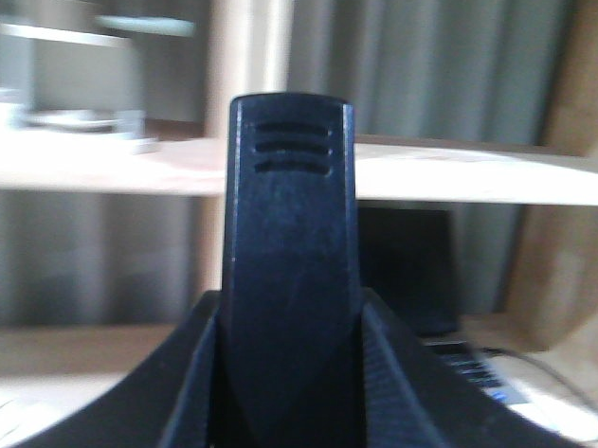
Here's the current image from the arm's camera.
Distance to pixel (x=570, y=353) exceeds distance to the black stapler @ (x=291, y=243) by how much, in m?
Approx. 0.698 metres.
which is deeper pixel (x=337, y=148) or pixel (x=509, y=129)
Pixel (x=509, y=129).
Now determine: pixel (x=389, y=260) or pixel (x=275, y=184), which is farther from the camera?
Pixel (x=389, y=260).
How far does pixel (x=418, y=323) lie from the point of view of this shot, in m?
Approx. 0.819 metres.
